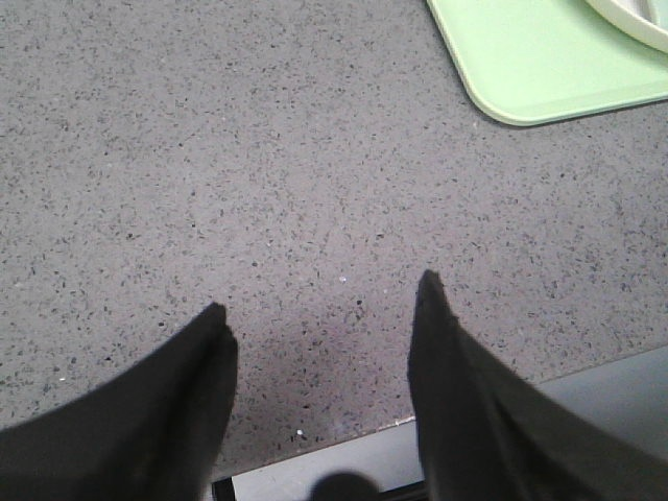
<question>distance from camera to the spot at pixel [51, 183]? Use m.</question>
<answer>The depth is 0.283 m.</answer>
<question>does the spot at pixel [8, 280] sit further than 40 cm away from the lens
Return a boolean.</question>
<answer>False</answer>
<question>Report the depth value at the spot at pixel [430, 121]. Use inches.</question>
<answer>Somewhere near 12.9 in.</answer>
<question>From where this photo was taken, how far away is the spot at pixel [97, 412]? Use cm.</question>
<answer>Estimated at 7.3 cm.</answer>
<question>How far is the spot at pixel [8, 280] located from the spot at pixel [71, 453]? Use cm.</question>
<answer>About 23.7 cm, straight-line.</answer>
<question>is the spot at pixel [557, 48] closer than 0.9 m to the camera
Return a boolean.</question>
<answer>True</answer>
